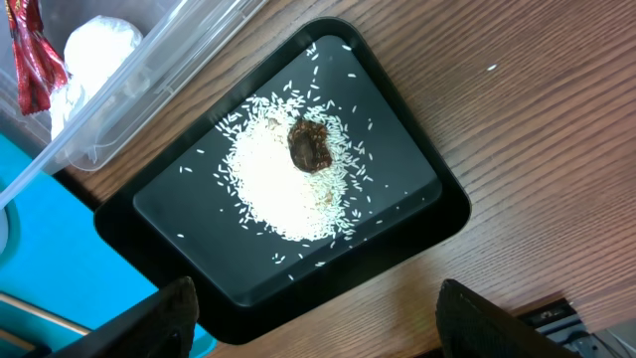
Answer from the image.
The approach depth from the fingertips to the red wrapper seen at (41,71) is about 6.6 inches.
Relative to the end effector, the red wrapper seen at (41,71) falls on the left.
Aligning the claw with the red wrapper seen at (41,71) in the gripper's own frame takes 7.8 inches left and 1.8 inches up.
